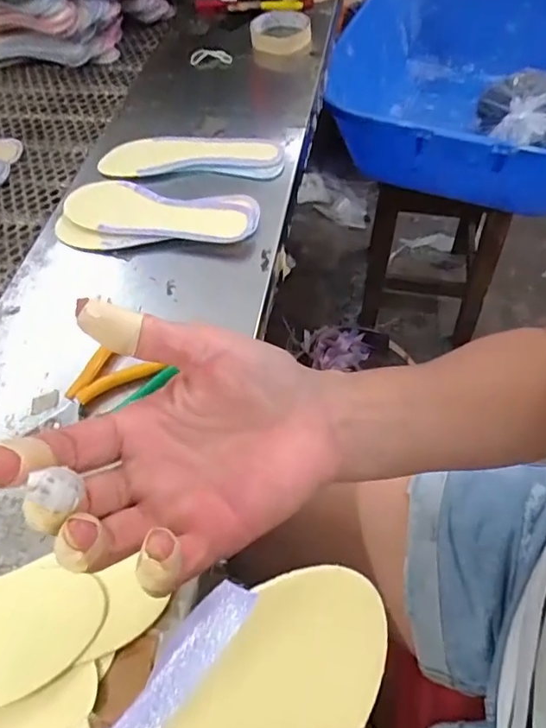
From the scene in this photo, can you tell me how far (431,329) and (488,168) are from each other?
0.593m

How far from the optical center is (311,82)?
645mm

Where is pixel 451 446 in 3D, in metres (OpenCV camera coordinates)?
(0.095, 0.043, 0.284)

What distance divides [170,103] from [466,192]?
46.5 cm

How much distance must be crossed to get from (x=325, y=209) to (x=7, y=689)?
1.450 metres

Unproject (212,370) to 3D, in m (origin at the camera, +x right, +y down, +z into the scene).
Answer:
(-0.025, 0.002, 0.224)

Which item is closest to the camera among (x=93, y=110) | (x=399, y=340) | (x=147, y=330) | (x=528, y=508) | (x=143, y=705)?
(x=143, y=705)

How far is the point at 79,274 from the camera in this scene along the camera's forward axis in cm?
48.8

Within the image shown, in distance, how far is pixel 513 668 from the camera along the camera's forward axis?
1.196ft

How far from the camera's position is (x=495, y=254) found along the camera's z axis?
3.510ft

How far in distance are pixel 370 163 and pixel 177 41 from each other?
0.348m

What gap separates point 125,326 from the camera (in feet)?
0.701

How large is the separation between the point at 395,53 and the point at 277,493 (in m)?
1.033

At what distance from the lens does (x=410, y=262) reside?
57.07 inches

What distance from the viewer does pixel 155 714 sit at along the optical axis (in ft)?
0.514

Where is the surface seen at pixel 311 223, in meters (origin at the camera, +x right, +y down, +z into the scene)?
(0.112, -0.409, 1.543)

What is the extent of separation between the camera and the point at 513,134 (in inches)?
31.09

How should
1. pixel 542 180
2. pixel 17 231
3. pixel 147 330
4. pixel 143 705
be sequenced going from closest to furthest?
pixel 143 705 < pixel 147 330 < pixel 17 231 < pixel 542 180

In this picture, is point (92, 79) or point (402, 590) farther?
point (92, 79)

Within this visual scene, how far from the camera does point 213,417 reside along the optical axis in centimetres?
22.8

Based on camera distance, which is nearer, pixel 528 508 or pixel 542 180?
pixel 528 508

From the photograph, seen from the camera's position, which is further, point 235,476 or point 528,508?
point 528,508

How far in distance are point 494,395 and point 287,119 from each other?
44.6cm
